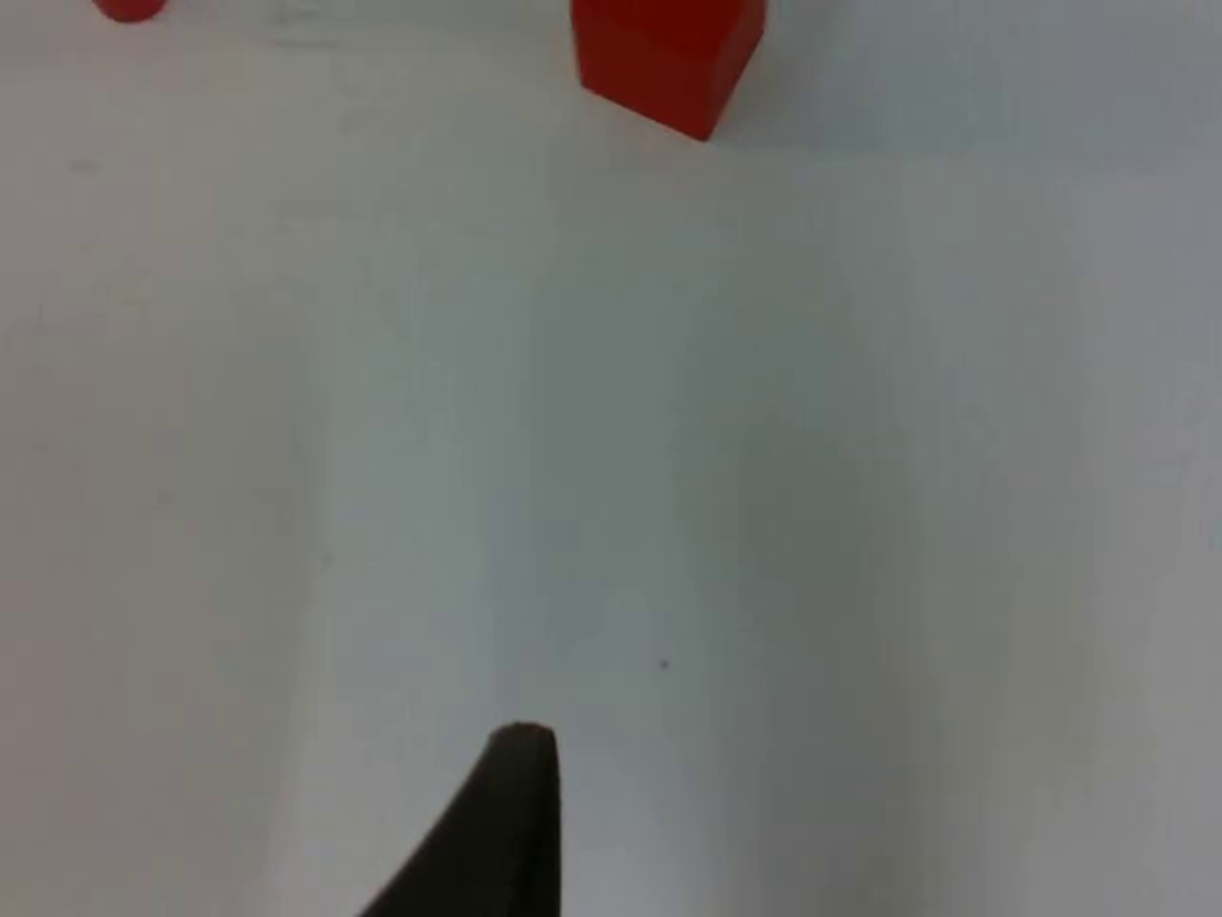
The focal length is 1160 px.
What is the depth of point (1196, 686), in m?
0.349
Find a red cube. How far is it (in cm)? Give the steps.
Position in the image: (669, 46)
Edge pixels: (579, 70), (745, 70)
Apparent size = 745 − 579 = 166 px
Physical size ≈ 5.6 cm
Distance = focal length × physical size ÷ apparent size = 1160 × 5.6 ÷ 166 = 39.1 cm
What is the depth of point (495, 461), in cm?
38.0
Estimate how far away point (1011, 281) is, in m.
0.385
